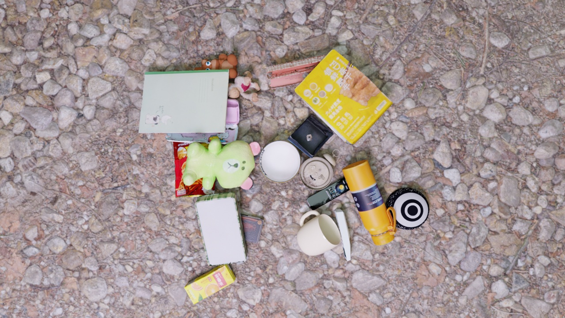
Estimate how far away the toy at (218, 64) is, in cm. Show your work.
Edges: (194, 67), (235, 77)
Real size across the line of sight ≈ 12.0 cm
Size in pixels = √((235 − 194)² + (77 − 67)²) = 42 px
Focal length ≈ 410 px
Distance = focal length × real size / size in pixels = 410 × 12.0 / 42 = 117.1 cm
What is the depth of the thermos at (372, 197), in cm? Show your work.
Edges: (352, 163), (391, 241)
Real size across the line of sight ≈ 24.1 cm
Size in pixels = √((391 − 352)² + (241 − 163)²) = 87 px
Distance = focal length × real size / size in pixels = 410 × 24.1 / 87 = 113.6 cm
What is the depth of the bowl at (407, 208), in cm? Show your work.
Edges: (385, 205), (428, 205)
Real size across the line of sight ≈ 12.1 cm
Size in pixels = 428 − 385 = 43 px
Distance = focal length × real size / size in pixels = 410 × 12.1 / 43 = 115.4 cm
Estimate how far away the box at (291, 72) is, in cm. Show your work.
Edges: (265, 69), (324, 56)
Real size across the line of sight ≈ 17.3 cm
Size in pixels = √((324 − 265)² + (69 − 56)²) = 60 px
Distance = focal length × real size / size in pixels = 410 × 17.3 / 60 = 118.2 cm
